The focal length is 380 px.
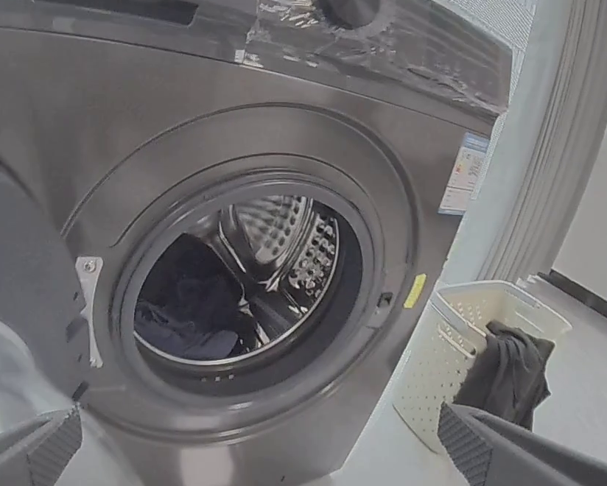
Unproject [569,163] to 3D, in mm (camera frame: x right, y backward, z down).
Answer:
(1456, -1855, -410)

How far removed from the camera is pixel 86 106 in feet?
0.787

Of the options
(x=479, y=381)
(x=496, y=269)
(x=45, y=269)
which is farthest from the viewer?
(x=496, y=269)

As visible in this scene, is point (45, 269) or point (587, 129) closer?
point (45, 269)

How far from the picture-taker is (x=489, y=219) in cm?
163.9

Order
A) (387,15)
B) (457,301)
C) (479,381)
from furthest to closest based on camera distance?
1. (457,301)
2. (479,381)
3. (387,15)

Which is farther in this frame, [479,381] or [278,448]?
[479,381]

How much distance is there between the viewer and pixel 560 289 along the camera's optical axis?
230.9 centimetres

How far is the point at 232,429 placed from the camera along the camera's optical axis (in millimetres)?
512

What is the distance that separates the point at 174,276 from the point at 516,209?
1.571 metres

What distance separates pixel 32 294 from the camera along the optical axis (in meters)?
0.193

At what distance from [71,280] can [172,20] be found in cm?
20.4

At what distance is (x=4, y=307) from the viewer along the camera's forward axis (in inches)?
6.58

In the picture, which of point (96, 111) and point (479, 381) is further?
point (479, 381)

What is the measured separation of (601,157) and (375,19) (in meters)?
2.574

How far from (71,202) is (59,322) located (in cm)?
9.7

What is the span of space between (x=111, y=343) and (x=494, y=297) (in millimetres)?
1050

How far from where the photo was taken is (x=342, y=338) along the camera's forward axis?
0.524 m

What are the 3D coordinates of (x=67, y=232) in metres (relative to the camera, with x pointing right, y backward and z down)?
(-0.195, -0.280, -0.007)

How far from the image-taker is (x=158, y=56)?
0.248 meters

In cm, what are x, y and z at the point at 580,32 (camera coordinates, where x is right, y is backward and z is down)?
(130.6, -141.6, -93.4)

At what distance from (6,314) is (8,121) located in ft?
0.472

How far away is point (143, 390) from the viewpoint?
0.399 metres
